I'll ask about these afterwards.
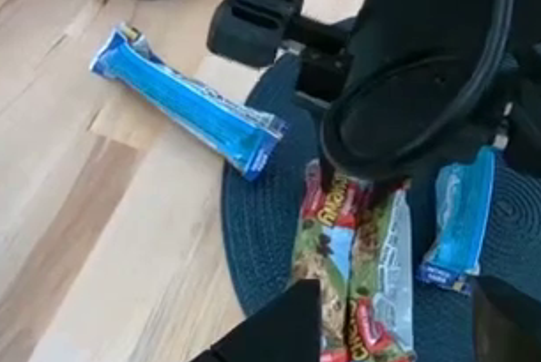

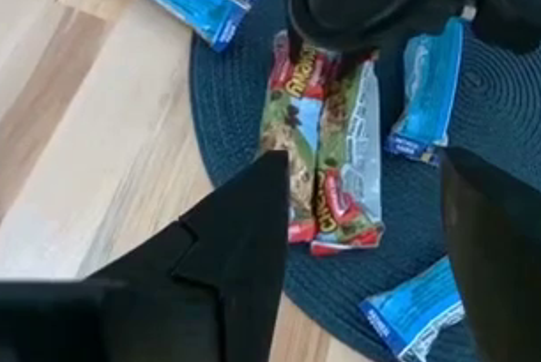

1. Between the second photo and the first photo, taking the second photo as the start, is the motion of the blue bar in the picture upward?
no
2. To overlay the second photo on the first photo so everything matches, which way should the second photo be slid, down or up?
down
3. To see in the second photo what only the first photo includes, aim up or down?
up
